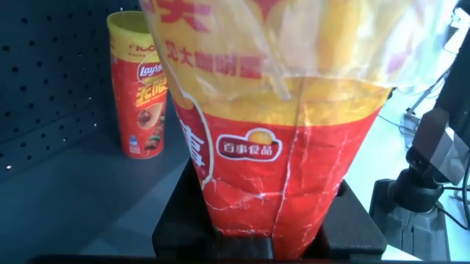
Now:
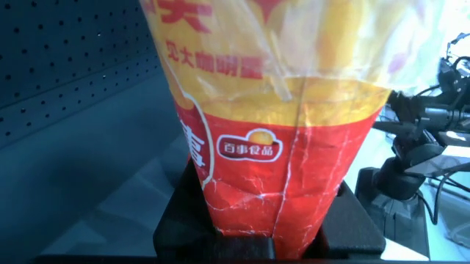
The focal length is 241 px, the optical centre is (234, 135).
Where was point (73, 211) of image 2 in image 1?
[103, 218]
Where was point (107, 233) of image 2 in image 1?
[133, 238]
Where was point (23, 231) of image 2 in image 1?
[61, 234]
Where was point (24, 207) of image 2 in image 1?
[61, 213]
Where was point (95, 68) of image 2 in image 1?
hidden
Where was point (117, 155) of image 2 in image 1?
[140, 166]
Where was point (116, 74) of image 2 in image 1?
hidden
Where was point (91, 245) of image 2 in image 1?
[119, 249]
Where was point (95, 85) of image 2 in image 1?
hidden
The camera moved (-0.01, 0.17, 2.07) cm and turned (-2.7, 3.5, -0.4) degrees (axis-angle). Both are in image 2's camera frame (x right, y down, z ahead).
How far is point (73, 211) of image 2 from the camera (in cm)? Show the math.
Same point in image 1: (103, 218)
Lens distortion: small
With the camera's turn undone = (103, 218) rotated by (2.7, -3.5, 0.4) degrees = (85, 207)
Shift in x = 85 - 73 = 12 px
Pixels from centre = 85 - 234 = -149 px
Depth = (focal length * move right - pixels from centre * move ahead) / shift = (241 * (-0.01) - (-149) * 2.07) / 12 = (-2.41 - (-308.43)) / 12 = 306.02 / 12 = 25.5 cm
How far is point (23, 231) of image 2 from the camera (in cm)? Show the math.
Same point in image 1: (61, 234)
Lens distortion: small
With the camera's turn undone = (61, 234) rotated by (2.7, -3.5, 0.4) degrees = (40, 224)
Shift in x = 40 - 23 = 17 px
Pixels from centre = 40 - 234 = -194 px
Depth = (focal length * move right - pixels from centre * move ahead) / shift = (241 * (-0.01) - (-194) * 2.07) / 17 = (-2.41 - (-401.58)) / 17 = 399.17 / 17 = 23.5 cm
